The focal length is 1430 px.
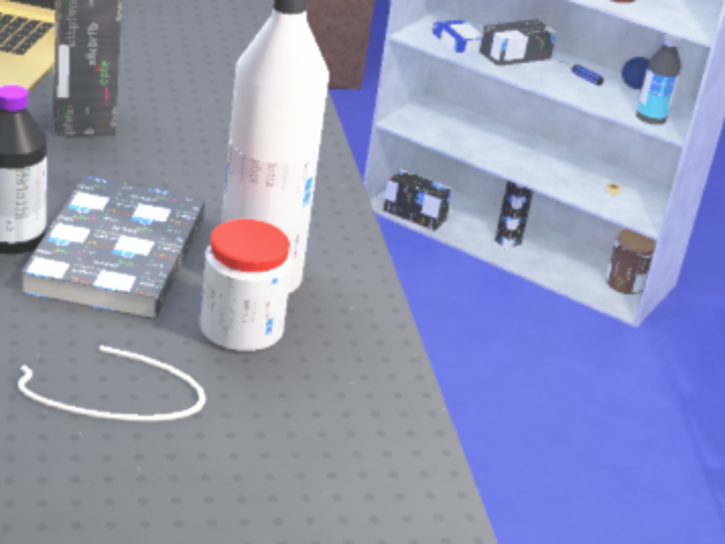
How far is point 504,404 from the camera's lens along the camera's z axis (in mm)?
2678

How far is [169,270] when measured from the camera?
1405 mm

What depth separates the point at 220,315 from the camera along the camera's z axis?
1329 mm

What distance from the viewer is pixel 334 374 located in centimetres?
134.2

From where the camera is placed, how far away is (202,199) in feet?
5.01

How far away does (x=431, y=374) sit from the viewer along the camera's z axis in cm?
136.3

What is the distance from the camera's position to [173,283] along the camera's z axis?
1.43 meters

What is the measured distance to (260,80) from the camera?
4.293 ft
